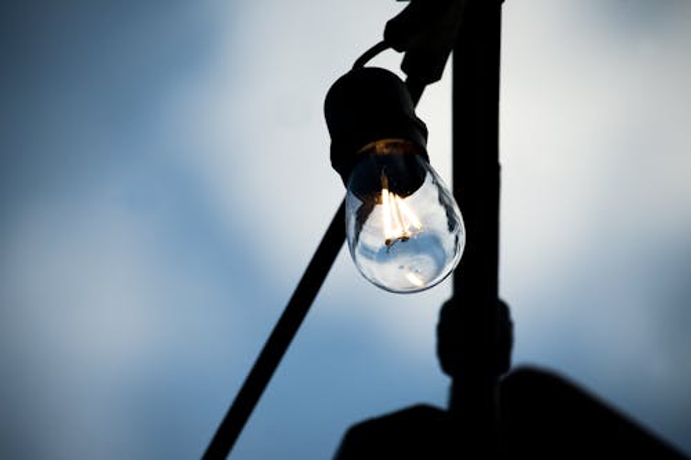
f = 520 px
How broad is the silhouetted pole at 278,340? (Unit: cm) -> 1.0 centimetres
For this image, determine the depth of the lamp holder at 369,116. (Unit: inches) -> 7.2 inches
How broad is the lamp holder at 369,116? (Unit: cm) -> 4.1 centimetres
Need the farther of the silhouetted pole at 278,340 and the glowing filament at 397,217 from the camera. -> the silhouetted pole
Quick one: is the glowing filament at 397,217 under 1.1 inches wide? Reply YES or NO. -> YES
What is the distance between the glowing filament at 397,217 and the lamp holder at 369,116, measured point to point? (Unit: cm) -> 4.0 centimetres
